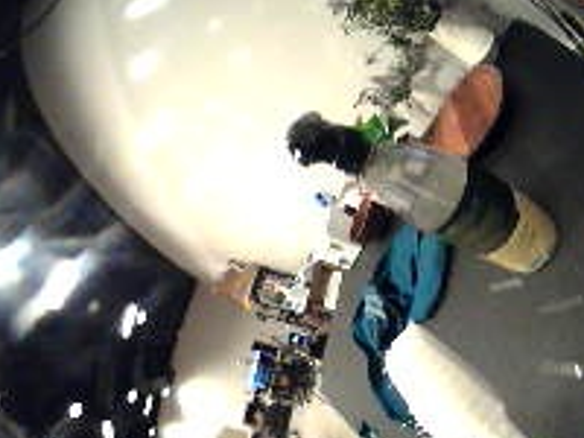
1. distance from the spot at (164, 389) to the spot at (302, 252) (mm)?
About 6066 mm.
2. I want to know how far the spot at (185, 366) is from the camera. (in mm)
I'd say 4958 mm.
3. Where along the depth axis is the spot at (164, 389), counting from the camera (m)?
4.602 m or so.
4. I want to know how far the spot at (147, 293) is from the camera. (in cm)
The depth is 443.6 cm.
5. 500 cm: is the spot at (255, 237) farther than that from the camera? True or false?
false
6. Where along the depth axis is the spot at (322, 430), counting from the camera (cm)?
It's about 223.0 cm away.
